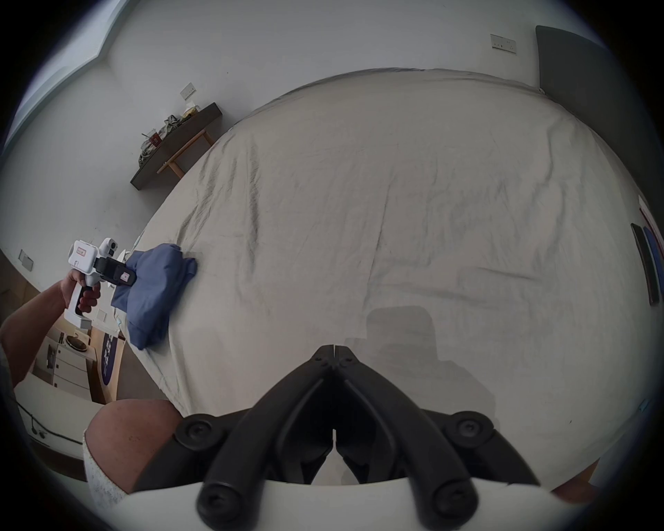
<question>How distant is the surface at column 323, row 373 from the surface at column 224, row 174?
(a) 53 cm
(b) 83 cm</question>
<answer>(a) 53 cm</answer>
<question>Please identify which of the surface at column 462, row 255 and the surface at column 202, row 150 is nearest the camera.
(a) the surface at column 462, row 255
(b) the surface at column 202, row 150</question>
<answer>(a) the surface at column 462, row 255</answer>
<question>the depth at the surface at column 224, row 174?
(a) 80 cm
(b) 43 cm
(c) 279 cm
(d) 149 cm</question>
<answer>(b) 43 cm</answer>
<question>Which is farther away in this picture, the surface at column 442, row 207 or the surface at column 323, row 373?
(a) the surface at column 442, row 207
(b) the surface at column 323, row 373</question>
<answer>(a) the surface at column 442, row 207</answer>
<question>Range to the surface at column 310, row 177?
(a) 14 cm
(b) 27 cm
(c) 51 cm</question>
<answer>(b) 27 cm</answer>
